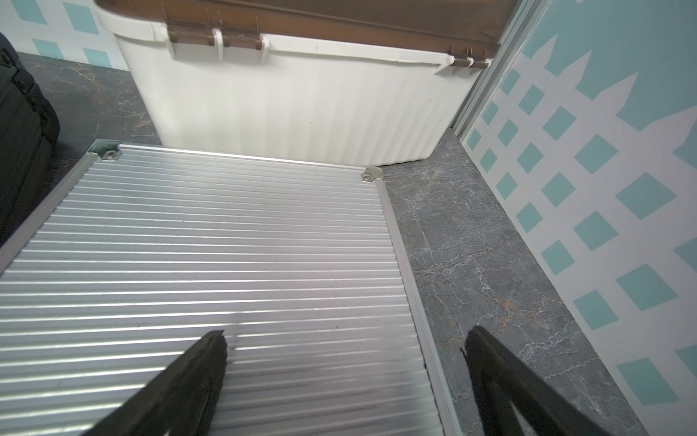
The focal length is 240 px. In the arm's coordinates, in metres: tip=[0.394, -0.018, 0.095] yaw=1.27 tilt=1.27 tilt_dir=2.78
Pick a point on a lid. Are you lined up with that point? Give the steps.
Lid: pixel (458, 28)
Where the gripper would land if it went straight down: (334, 369)
Offset right in the picture: about 0.090 m
Offset up in the picture: about 0.239 m
Picture right, in the arm's axes = (cos(yaw), sin(yaw)) = (cos(1.27), sin(1.27)) = (0.296, 0.955)
Picture up, in the arm's axes = (-sin(yaw), cos(yaw)) = (-0.955, 0.296)
Move = offset right * picture right + offset up * picture up = 0.090 * (0.296, 0.955) + 0.239 * (-0.955, 0.296) = (-0.202, 0.157) m
Target = tip + move = (0.394, -0.018) + (-0.202, 0.157) = (0.192, 0.139) m
Length of the move = sqrt((-0.202)^2 + 0.157^2) = 0.256 m
Lined up (within 0.02 m)? 0.256 >= 0.02, so no
